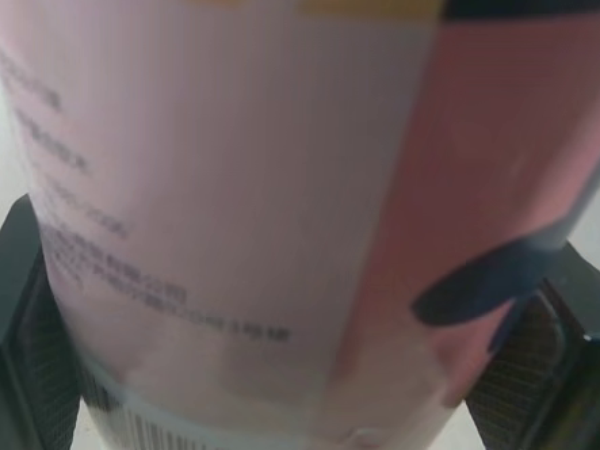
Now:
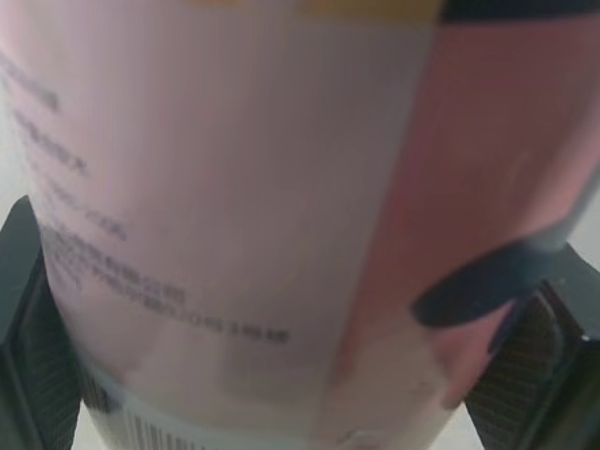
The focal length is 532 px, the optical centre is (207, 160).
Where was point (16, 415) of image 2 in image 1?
on the gripper
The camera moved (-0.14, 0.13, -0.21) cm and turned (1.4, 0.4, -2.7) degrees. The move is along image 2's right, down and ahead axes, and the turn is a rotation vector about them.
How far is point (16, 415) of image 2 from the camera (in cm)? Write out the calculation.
Same point in image 1: it moves with the camera, so can't triangulate
Depth by eye ≈ 6.0 cm
